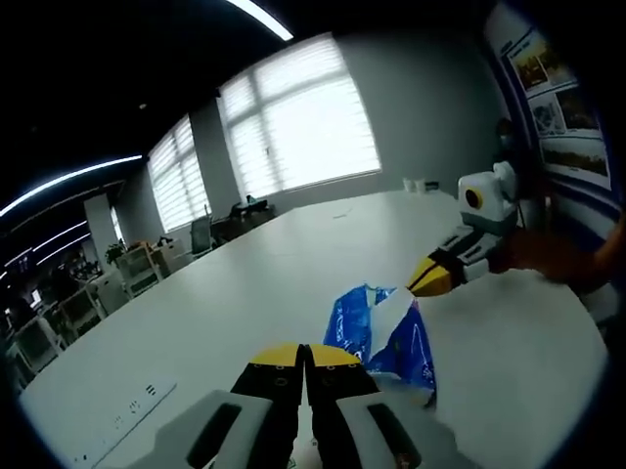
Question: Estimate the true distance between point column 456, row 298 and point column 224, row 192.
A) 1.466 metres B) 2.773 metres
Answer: B)

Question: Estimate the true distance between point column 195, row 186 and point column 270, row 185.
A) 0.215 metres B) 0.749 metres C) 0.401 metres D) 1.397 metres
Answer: D)

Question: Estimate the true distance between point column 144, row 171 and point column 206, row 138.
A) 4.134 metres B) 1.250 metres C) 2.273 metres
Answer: C)

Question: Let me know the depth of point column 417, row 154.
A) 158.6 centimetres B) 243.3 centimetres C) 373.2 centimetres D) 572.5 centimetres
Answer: A)

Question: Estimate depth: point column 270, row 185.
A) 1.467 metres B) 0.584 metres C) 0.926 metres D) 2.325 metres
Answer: D)

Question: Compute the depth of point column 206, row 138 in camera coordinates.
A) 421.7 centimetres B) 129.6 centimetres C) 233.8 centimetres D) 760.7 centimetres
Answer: C)

